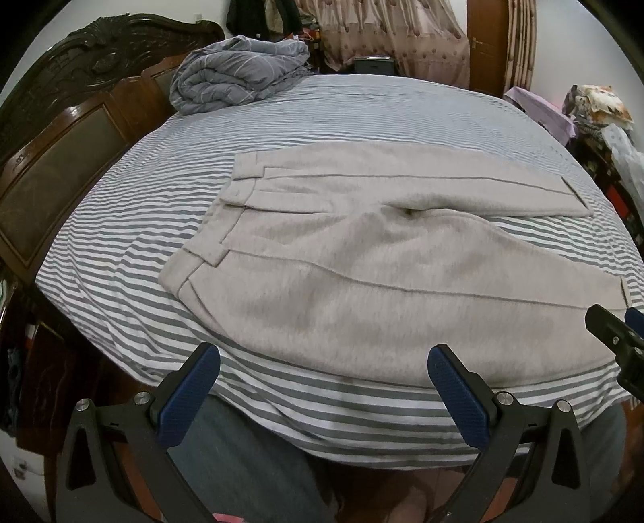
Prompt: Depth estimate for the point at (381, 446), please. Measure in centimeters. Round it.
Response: around 19 cm

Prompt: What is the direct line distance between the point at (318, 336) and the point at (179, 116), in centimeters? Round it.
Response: around 123 cm

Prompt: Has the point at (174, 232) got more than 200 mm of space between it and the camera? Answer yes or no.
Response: yes

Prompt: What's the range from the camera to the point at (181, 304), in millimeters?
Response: around 276 mm

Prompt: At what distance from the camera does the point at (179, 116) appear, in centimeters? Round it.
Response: around 87 cm

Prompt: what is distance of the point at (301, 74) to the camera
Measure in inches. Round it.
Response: around 44 in

